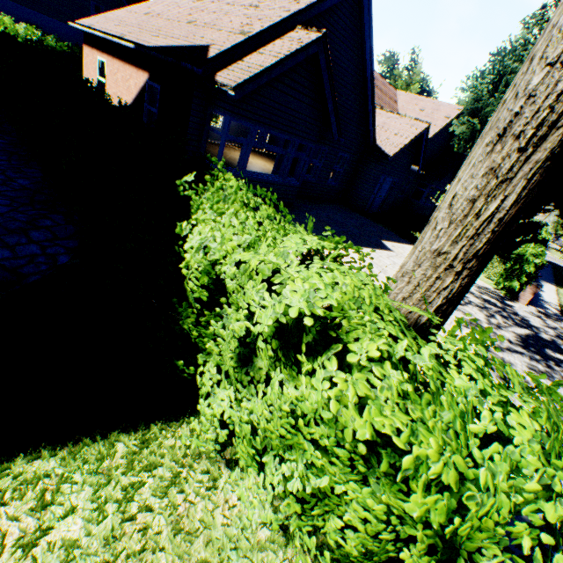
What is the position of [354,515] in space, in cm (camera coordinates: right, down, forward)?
(44, 141, 169)

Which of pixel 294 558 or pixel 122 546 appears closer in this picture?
pixel 122 546

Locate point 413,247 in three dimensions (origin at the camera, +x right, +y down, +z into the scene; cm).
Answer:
(116, -30, 248)

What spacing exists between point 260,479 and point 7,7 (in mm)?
39686

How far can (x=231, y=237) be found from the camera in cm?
223

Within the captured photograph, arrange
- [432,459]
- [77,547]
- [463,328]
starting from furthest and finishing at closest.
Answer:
[463,328] → [77,547] → [432,459]

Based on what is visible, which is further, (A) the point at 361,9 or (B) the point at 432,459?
(A) the point at 361,9

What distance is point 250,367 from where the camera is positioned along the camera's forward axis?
2.46 metres

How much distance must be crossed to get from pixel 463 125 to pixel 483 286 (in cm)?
1156

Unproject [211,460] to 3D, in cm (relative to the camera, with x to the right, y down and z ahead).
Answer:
(-69, 177, 278)

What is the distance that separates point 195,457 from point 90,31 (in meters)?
16.1

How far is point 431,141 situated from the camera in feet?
67.5

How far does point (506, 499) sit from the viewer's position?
1187mm

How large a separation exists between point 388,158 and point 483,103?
25.0 ft

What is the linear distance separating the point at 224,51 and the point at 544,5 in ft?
65.7

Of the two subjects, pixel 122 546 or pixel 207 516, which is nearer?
pixel 122 546

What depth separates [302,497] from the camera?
219 cm

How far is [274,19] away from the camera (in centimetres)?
819

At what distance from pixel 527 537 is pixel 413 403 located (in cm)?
64

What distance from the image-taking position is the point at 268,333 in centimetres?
195

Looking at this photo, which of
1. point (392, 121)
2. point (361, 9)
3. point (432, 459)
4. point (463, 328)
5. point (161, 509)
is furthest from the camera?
point (392, 121)

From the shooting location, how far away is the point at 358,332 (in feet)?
5.61

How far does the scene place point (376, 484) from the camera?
1.64m
